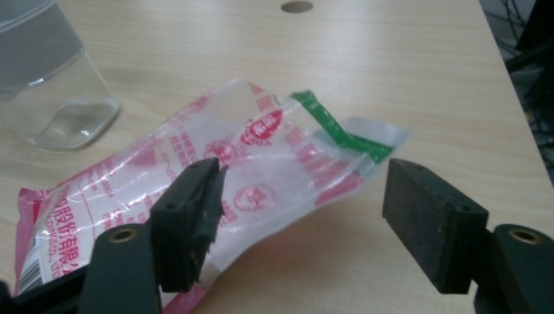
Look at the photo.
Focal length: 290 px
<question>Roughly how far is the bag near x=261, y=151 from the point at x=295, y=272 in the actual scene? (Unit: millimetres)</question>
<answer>Around 74 millimeters, point to point.</answer>
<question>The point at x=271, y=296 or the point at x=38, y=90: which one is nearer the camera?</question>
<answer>It looks like the point at x=271, y=296 is nearer.</answer>
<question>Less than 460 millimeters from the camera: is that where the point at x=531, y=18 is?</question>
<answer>No.</answer>
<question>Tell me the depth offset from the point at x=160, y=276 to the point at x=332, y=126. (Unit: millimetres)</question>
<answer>The gap is 93 millimeters.</answer>
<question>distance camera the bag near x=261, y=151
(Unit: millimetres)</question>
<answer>159 millimeters, roughly.</answer>
